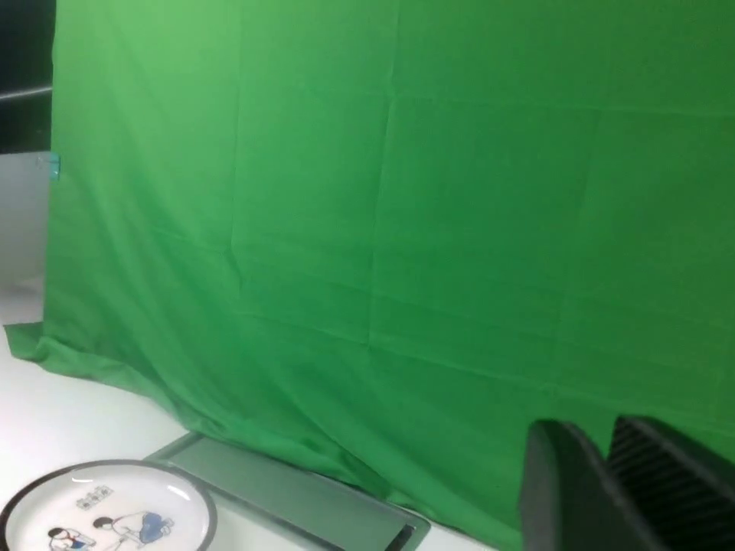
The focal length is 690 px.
camera range to the point at (555, 491):
9.1 cm
the point at (686, 237) observed depth:
57.7 cm
depth reading for the point at (242, 510):
69.8 cm
range to the point at (427, 296):
69.2 cm
